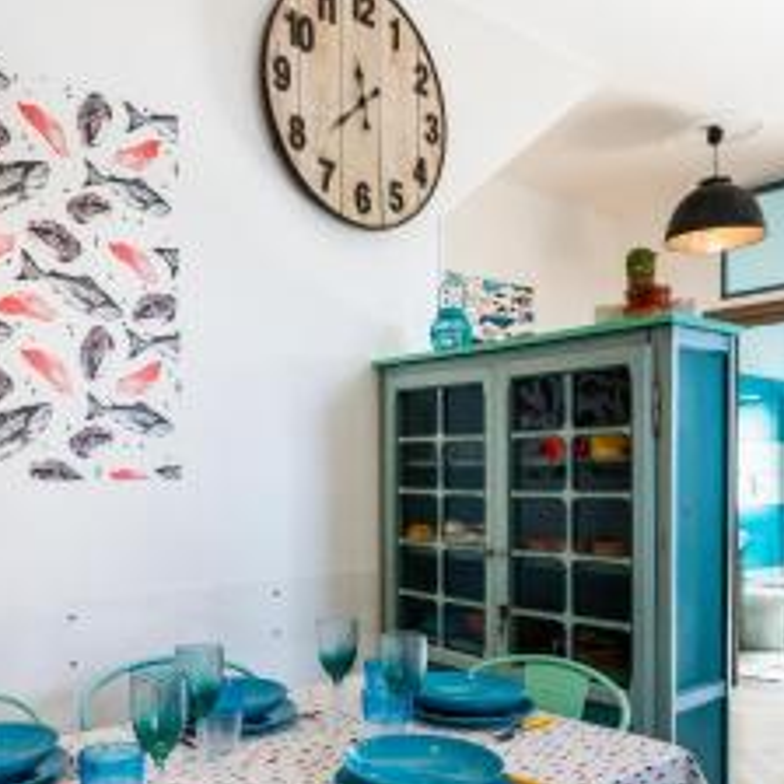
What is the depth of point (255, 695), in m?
1.610
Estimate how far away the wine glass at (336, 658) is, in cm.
159.3
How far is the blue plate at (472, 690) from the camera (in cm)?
160.7
